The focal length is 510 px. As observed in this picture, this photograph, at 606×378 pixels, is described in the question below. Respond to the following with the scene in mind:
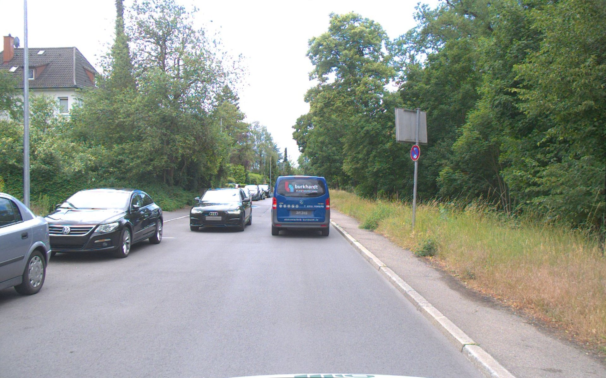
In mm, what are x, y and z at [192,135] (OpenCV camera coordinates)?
(-7185, -3027, 31802)

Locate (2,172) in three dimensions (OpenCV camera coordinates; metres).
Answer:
(-16.62, -0.69, 27.74)

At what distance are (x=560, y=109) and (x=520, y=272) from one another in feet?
11.2

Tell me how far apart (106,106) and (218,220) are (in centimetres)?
2034

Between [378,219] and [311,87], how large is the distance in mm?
23973

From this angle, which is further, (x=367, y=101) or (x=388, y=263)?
(x=367, y=101)

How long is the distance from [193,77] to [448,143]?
17.2 meters

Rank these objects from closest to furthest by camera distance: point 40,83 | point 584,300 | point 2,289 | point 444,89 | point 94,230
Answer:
point 584,300, point 2,289, point 94,230, point 444,89, point 40,83

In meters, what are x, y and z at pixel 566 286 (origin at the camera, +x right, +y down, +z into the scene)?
(3.05, 1.13, 6.00)

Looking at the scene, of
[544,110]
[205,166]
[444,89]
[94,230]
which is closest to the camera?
[544,110]

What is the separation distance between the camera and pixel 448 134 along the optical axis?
35514mm

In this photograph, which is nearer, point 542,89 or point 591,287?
point 591,287

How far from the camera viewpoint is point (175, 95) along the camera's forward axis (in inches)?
1161

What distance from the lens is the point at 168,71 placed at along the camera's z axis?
33.0 metres

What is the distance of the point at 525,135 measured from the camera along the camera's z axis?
2045cm

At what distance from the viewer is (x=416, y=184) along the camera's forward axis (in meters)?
46.7

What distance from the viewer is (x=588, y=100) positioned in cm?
842

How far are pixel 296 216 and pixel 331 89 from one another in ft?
82.8

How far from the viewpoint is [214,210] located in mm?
17286

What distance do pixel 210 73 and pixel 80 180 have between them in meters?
10.1

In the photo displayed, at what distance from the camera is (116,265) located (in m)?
9.88

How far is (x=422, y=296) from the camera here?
22.8 feet

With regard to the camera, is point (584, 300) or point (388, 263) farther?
point (388, 263)
